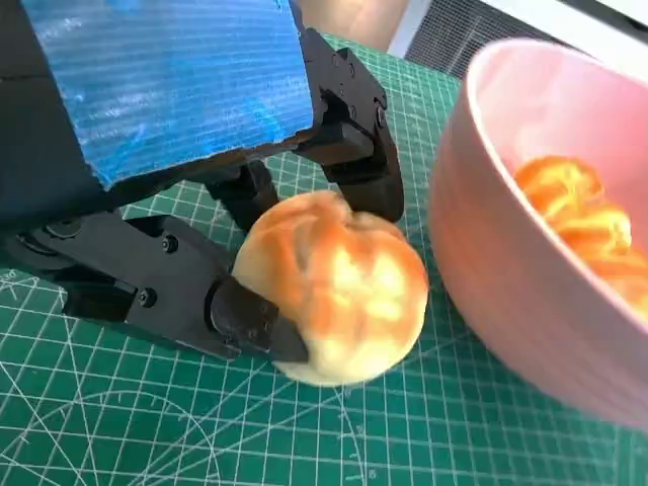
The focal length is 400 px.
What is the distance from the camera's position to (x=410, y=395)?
175 millimetres

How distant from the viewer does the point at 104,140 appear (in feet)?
0.17

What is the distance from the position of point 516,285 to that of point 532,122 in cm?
14.1

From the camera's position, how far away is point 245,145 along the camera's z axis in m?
0.07

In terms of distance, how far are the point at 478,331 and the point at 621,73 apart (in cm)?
17.2

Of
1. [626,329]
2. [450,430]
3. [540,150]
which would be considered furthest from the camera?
[540,150]

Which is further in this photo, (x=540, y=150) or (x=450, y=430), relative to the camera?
(x=540, y=150)

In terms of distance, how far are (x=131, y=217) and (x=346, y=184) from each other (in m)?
0.11

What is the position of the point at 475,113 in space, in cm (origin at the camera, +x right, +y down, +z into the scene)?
(5.3, -4.6, 13.7)

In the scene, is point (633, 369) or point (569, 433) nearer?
point (633, 369)

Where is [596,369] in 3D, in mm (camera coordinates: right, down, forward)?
(84, 38, 121)

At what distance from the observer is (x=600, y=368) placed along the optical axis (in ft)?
0.39

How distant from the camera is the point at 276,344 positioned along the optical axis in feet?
0.35

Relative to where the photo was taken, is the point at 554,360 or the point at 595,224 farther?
the point at 595,224

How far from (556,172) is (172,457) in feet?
0.73

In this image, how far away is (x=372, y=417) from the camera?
164mm

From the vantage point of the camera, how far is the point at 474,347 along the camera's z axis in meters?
0.20

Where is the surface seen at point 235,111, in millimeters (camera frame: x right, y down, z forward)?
(-14, -22, 65)

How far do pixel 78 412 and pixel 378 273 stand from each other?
110mm

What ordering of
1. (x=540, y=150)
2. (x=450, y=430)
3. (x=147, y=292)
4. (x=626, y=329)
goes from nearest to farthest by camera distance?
(x=147, y=292) → (x=626, y=329) → (x=450, y=430) → (x=540, y=150)

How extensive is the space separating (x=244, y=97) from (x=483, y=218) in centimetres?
9.6

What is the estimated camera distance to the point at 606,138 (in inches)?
9.24

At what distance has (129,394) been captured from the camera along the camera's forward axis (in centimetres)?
13.9
